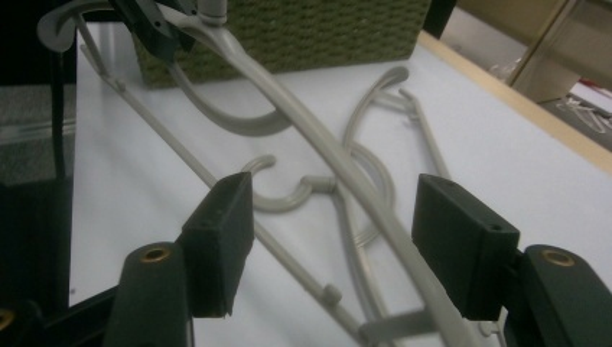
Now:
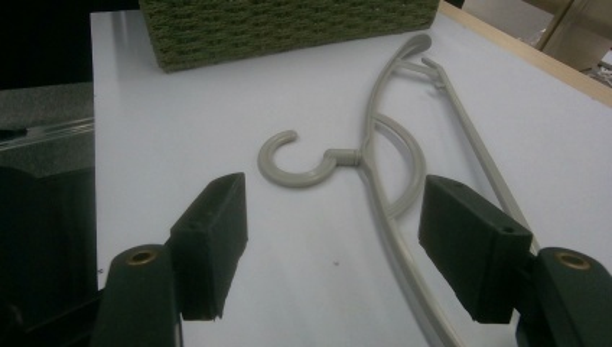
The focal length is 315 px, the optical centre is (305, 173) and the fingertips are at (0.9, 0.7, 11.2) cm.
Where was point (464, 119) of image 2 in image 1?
[433, 151]
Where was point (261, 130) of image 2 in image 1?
[242, 154]
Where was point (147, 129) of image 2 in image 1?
[129, 146]
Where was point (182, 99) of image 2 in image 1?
[166, 117]
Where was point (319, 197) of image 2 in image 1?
[294, 223]
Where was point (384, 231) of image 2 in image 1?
[352, 258]
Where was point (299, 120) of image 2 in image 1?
[279, 146]
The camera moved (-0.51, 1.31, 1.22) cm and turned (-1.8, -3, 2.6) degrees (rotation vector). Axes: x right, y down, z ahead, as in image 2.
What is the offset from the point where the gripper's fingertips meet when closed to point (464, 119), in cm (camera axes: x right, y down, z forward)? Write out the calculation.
Same point in image 1: (433, 151)
Lens distortion: small
Without the rotation = (433, 151) rotated by (1.8, 3, -2.6) degrees = (452, 134)
Shift in y = 134 - 119 = 15 px
Pixels from centre = 134 - 173 = -39 px
Depth = (focal length · move down - pixels from centre · move ahead) / shift = (315 · 1.31 - (-39) · 1.22) / 15 = (412.65 - (-47.58)) / 15 = 460.23 / 15 = 30.7 cm
Right of the camera = (x - centre x) · depth / focal length = (464 - 305) · 30.7 / 315 = 15.5 cm
Down from the camera = (y - centre y) · depth / focal length = (119 - 173) · 30.7 / 315 = -5.3 cm
From the fingertips = (right, down, depth) - fingertips = (15.5, -5.3, 30.7) - (0.9, 0.7, 11.2) = (14.6, -6.0, 19.5) cm
Between the fingers? no
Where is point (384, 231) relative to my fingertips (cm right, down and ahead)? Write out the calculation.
Same point in image 1: (352, 258)
Lens distortion: small
Without the rotation = (352, 258) rotated by (1.8, 3, -2.6) degrees = (372, 246)
Shift in y = 246 - 231 = 15 px
Pixels from centre = 246 - 173 = 73 px
Depth = (focal length · move down - pixels from centre · move ahead) / shift = (315 · 1.31 - 73 · 1.22) / 15 = (412.65 - 89.06) / 15 = 323.59 / 15 = 21.6 cm
Right of the camera = (x - centre x) · depth / focal length = (384 - 305) · 21.6 / 315 = 5.4 cm
Down from the camera = (y - centre y) · depth / focal length = (231 - 173) · 21.6 / 315 = 4.0 cm
From the fingertips = (right, down, depth) - fingertips = (5.4, 4.0, 21.6) - (0.9, 0.7, 11.2) = (4.5, 3.3, 10.4) cm
Between the fingers? no
